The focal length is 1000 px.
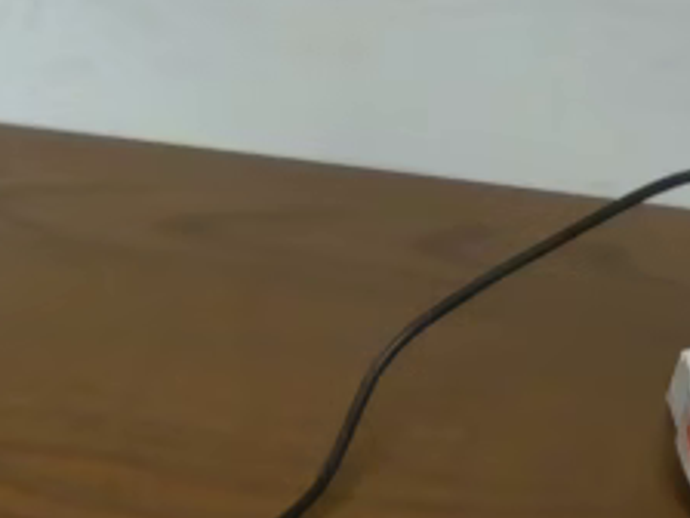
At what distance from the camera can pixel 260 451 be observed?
14.89 inches

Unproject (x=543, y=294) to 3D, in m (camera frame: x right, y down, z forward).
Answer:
(0.100, 0.018, 0.503)

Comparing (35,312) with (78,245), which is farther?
(78,245)

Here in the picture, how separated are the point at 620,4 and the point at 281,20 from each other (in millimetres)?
190

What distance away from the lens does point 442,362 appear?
0.442m

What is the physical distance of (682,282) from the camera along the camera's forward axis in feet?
1.719

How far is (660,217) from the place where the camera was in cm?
59.3

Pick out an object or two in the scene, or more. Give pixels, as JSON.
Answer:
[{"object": "cable", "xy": [331, 470]}]

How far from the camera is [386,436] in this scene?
391 millimetres

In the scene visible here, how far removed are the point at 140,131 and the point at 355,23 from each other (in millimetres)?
150

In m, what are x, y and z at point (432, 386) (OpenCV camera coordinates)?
(0.038, 0.055, 0.424)

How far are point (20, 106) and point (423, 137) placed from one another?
24.8cm

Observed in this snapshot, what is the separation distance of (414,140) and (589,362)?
208 millimetres

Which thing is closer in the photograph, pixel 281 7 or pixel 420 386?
pixel 420 386

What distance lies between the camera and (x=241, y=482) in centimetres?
36.1

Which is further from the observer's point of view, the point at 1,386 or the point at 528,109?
the point at 528,109

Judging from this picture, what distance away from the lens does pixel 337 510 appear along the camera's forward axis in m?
0.353

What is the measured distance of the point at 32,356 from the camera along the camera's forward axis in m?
0.424
